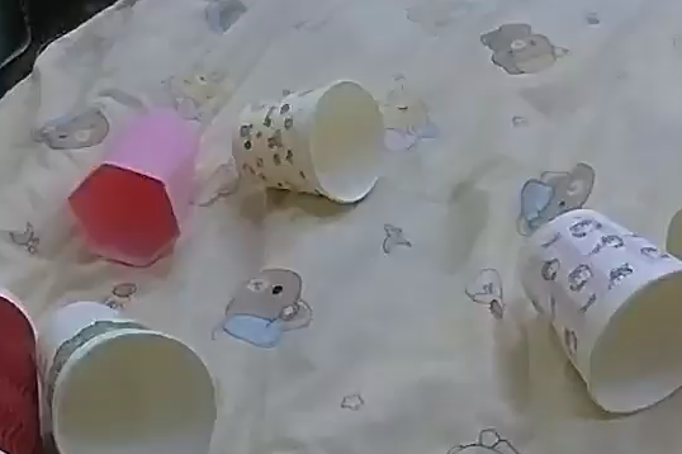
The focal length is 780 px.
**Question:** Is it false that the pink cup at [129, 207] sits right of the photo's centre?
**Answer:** Yes.

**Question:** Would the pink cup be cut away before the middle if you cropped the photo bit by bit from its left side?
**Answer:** Yes.

